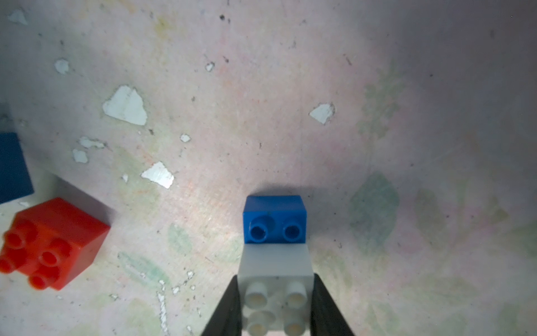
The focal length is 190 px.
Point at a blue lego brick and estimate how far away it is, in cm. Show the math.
Location: (275, 216)
Opposite edges: (243, 219), (306, 219)
Span in pixels = 306 - 243 = 63 px
Actual span: about 3.1 cm
Distance from the camera = focal length * actual span / span in pixels = 190 * 3.1 / 63 = 9.3 cm
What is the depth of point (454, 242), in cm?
12.4
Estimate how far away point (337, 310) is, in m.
0.07
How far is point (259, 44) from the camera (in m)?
0.09
